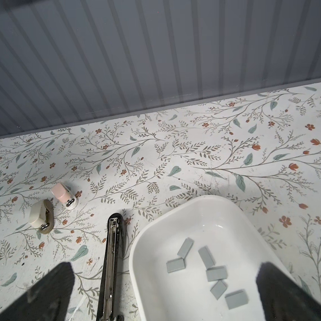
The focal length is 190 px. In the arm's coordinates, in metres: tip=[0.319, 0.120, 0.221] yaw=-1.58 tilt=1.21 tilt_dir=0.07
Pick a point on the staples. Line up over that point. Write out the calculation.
Staples: pixel (216, 273)
Where the gripper would land: (198, 318)
Offset right in the picture ≈ 0.031 m
Offset up in the picture ≈ 0.045 m
Picture right, in the arm's axes = (cos(yaw), sin(yaw)) = (cos(-1.58), sin(-1.58)) = (-0.009, -1.000)
Picture up, in the arm's axes = (-sin(yaw), cos(yaw)) = (1.000, -0.009)
Move = offset right × picture right + offset up × picture up = 0.031 × (-0.009, -1.000) + 0.045 × (1.000, -0.009) = (0.045, -0.031) m
Goal = tip + move = (0.319, 0.120) + (0.045, -0.031) = (0.364, 0.089) m
Length of the move = √(0.045² + (-0.031)²) = 0.055 m
Lined up already (within 0.02 m)? 0.055 ≥ 0.02, so no
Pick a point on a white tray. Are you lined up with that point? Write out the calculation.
White tray: pixel (139, 243)
Where the gripper would land: (198, 318)
Offset right in the picture ≈ -0.067 m
Offset up in the picture ≈ 0.074 m
Picture right, in the arm's axes = (cos(yaw), sin(yaw)) = (cos(-1.58), sin(-1.58)) = (-0.009, -1.000)
Picture up, in the arm's axes = (-sin(yaw), cos(yaw)) = (1.000, -0.009)
Move = offset right × picture right + offset up × picture up = -0.067 × (-0.009, -1.000) + 0.074 × (1.000, -0.009) = (0.075, 0.066) m
Goal = tip + move = (0.319, 0.120) + (0.075, 0.066) = (0.394, 0.186) m
Length of the move = √(0.075² + 0.066²) = 0.100 m
Lined up (within 0.02 m)? 0.100 ≥ 0.02, so no
